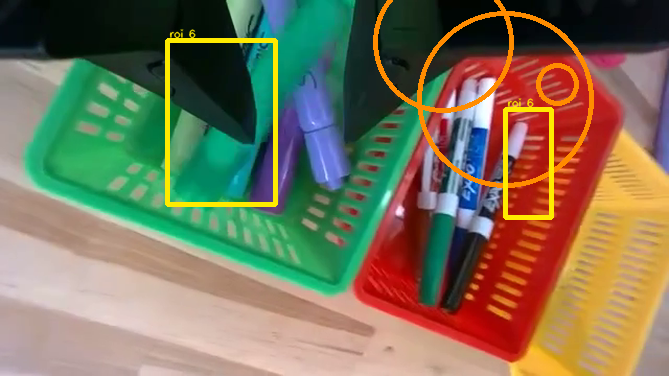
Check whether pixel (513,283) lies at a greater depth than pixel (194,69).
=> Yes
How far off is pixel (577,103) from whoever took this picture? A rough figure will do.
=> 19 centimeters
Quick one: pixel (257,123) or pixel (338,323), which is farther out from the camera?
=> Pixel (338,323)
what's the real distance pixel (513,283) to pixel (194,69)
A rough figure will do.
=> 20 centimeters
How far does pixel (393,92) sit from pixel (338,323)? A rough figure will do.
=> 16 centimeters
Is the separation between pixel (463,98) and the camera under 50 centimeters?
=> Yes
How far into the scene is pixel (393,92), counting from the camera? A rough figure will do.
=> 7 centimeters
